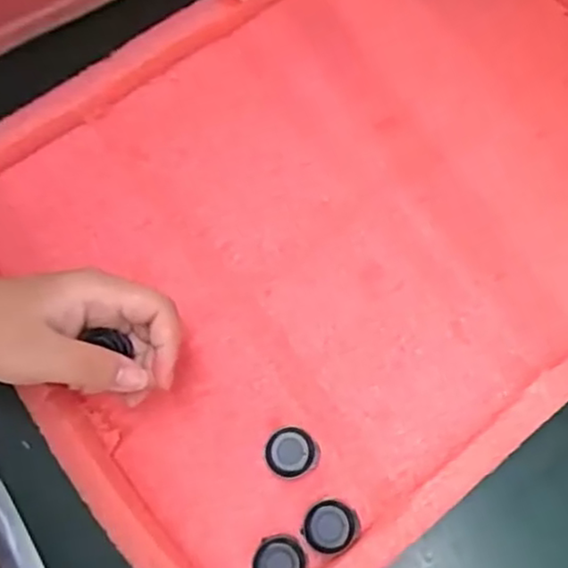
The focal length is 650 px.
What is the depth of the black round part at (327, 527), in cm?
36.7
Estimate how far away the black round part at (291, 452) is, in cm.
38.0
